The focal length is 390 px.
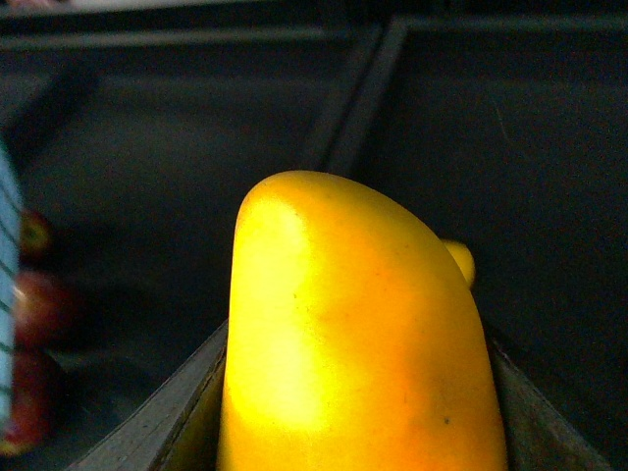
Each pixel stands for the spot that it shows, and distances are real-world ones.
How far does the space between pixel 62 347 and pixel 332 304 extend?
447 millimetres

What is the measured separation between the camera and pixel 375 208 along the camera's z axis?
0.079m

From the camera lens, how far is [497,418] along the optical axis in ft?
0.251

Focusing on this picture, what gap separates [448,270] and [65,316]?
0.440 m

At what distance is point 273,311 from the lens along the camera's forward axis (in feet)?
0.228

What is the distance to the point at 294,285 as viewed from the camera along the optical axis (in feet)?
0.227

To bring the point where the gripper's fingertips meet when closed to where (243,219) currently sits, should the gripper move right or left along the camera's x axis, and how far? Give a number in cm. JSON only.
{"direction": "left", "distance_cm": 2.3}

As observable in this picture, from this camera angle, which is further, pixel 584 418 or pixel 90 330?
pixel 90 330

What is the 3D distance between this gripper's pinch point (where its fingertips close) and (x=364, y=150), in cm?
37.1

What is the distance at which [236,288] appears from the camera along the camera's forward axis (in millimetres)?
78

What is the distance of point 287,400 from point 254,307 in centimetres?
1.7

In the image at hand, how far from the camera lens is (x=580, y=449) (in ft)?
0.199

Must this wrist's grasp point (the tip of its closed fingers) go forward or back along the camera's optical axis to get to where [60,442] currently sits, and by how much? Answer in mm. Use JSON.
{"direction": "forward", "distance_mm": 245}

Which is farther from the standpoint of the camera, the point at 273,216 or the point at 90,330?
the point at 90,330

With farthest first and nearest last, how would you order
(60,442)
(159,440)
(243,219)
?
(60,442) > (243,219) > (159,440)

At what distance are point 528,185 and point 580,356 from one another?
18.7cm

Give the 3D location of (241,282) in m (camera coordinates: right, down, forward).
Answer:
(-0.014, 0.008, 0.077)

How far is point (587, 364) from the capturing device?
0.307 metres

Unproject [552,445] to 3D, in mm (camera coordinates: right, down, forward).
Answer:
(41, 35, 66)

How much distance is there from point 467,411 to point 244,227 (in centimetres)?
5.4

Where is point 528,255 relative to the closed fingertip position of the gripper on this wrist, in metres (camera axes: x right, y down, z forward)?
(0.197, -0.008, 0.271)

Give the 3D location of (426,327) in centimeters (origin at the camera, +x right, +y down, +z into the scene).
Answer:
(2.0, 1.5, 7.0)

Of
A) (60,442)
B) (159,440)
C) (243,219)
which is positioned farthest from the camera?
(60,442)

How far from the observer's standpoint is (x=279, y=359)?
67 millimetres

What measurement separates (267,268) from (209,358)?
21mm

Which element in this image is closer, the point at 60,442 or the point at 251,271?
the point at 251,271

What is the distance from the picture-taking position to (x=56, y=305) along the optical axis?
0.399 metres
